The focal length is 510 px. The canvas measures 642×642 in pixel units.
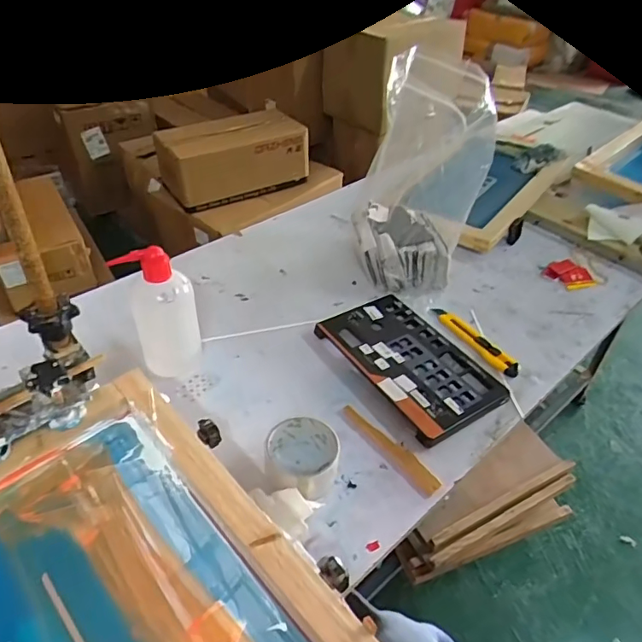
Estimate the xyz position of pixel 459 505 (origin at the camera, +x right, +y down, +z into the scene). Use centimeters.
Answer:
(29.9, 39.8, 110.7)

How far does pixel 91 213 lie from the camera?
7.095 ft

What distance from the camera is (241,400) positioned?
0.68 metres

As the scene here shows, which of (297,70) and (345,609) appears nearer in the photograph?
(345,609)

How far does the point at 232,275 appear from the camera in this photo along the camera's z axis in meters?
0.89

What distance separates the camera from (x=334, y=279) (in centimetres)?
89.1

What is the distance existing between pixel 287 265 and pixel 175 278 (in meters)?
0.31

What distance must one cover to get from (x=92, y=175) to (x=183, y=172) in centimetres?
82.0

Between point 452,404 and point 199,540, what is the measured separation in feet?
1.19

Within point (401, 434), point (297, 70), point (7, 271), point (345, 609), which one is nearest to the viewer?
point (345, 609)

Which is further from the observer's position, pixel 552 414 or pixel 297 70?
pixel 297 70

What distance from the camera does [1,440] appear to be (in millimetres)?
444

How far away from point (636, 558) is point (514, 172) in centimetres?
97.5

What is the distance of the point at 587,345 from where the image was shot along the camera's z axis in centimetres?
79.4

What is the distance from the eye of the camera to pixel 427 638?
19.43 inches

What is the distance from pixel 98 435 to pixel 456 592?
97.3cm

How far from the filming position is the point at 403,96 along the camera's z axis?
2.403 ft

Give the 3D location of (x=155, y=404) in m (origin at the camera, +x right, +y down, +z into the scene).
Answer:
(-0.163, 0.082, 0.507)

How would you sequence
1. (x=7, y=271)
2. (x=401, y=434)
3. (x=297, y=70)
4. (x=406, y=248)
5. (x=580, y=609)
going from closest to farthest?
1. (x=401, y=434)
2. (x=406, y=248)
3. (x=580, y=609)
4. (x=7, y=271)
5. (x=297, y=70)

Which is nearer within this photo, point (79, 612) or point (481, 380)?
point (79, 612)

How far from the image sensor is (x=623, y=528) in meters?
1.31

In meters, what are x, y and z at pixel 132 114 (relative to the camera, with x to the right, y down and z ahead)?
(-0.732, -0.802, 2.000)

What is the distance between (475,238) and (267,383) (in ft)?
1.55
